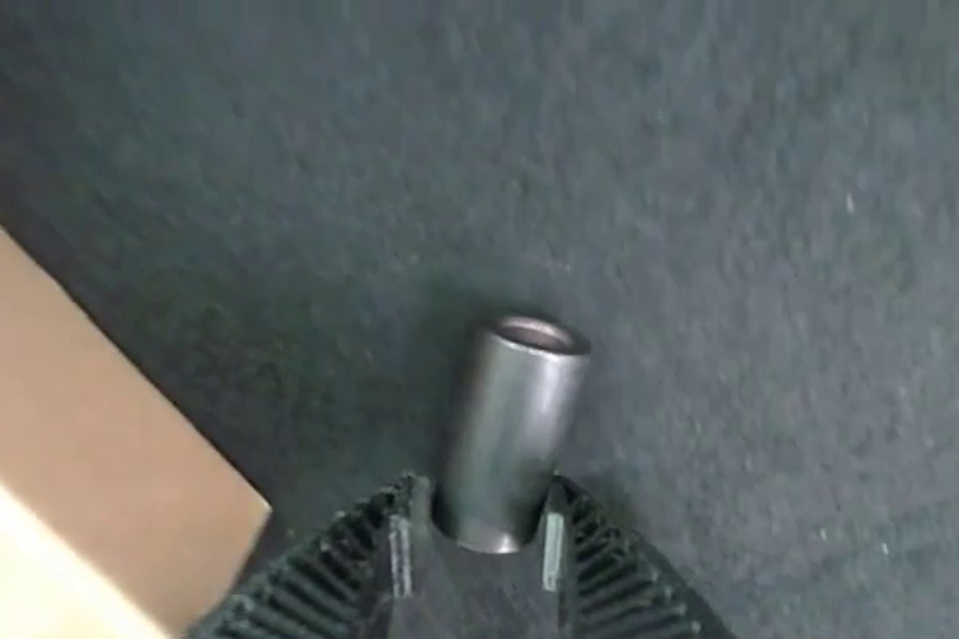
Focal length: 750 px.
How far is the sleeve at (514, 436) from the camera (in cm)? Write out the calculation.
Actual size ≈ 1.8 cm
Opposite edges: (453, 417), (557, 450)
Size in the image = sqrt((557 - 453)^2 + (450 - 417)^2) = 109 px
Depth = focal length * actual size / size in the image = 750 * 1.8 / 109 = 12.4 cm
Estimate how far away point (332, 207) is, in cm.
13.6
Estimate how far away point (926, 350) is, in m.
0.130
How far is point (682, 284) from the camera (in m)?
0.132
